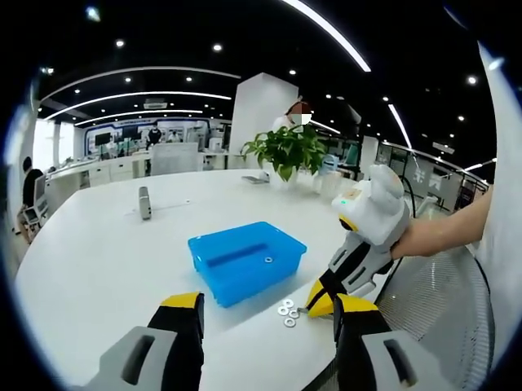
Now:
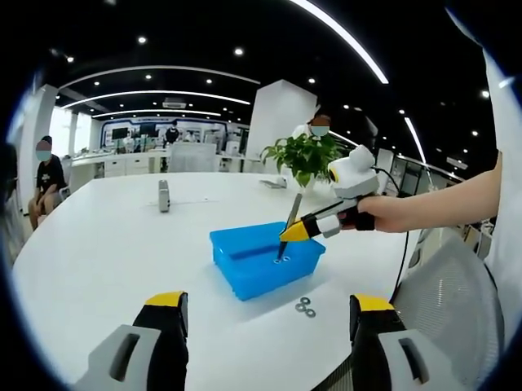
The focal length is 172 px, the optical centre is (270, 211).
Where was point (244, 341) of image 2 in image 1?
[228, 348]
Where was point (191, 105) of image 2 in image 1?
[172, 104]
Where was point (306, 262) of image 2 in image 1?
[287, 263]
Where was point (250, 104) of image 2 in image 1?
[232, 99]
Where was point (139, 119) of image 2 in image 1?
[121, 122]
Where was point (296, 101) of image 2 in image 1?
[277, 93]
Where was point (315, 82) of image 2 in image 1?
[296, 73]
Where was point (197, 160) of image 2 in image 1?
[180, 159]
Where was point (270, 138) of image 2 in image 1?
[252, 132]
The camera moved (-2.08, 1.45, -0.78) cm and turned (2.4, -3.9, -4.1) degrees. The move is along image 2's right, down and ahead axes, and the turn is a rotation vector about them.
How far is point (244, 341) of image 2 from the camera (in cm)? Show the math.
Same point in image 1: (228, 348)
Lens distortion: too large to triangulate
Depth ≈ 15.4 cm
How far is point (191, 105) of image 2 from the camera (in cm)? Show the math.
Same point in image 1: (172, 104)
Lens distortion: too large to triangulate
Depth ≈ 408.3 cm
